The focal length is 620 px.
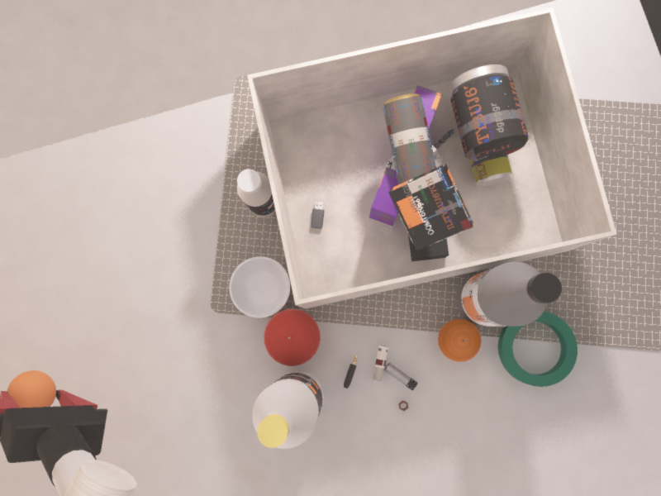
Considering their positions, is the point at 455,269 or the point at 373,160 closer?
the point at 455,269

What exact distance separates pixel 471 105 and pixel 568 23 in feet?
0.950

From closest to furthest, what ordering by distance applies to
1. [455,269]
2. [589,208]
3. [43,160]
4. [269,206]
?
1. [455,269]
2. [589,208]
3. [269,206]
4. [43,160]

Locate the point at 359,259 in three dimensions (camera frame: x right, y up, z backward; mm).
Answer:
(43, -17, -922)

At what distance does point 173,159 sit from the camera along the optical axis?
0.956 m

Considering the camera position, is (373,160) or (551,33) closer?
(551,33)

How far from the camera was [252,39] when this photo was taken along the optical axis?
6.044ft

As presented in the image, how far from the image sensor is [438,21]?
1.831 m

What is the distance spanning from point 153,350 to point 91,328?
0.101 m

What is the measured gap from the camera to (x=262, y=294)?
0.919m

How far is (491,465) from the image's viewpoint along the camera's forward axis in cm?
88.4

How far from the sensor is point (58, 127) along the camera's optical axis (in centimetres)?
182.7

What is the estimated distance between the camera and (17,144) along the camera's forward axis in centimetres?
182.4

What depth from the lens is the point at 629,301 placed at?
35.61 inches

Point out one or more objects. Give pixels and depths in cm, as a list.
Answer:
- bottle (287, 410): 66.7 cm
- can (409, 136): 79.3 cm

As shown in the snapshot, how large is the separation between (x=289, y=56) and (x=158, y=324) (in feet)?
3.755

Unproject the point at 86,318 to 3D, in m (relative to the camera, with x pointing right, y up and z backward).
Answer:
(-0.368, -0.107, -0.929)

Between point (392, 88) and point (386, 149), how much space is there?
0.298 feet
